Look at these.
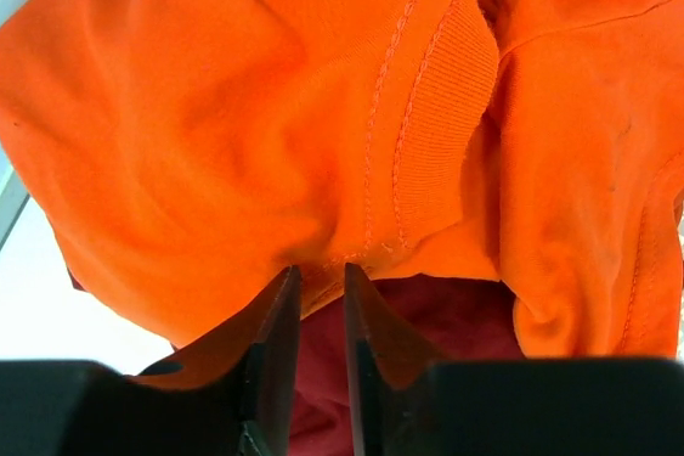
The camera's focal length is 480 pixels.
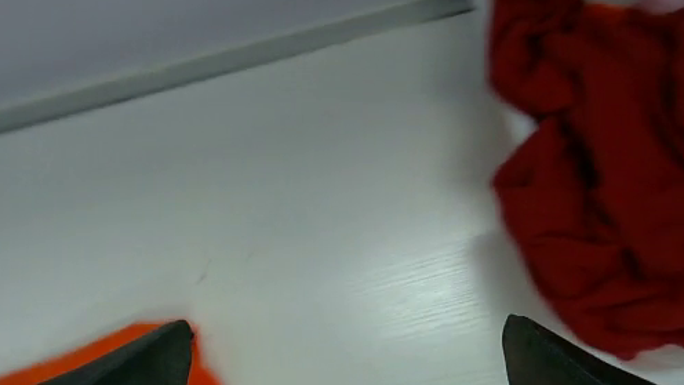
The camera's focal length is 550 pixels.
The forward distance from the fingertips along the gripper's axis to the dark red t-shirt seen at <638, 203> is 6.2 in.
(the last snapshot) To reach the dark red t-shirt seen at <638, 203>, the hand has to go right.
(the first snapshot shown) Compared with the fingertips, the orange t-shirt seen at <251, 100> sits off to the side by 0.7 in left.
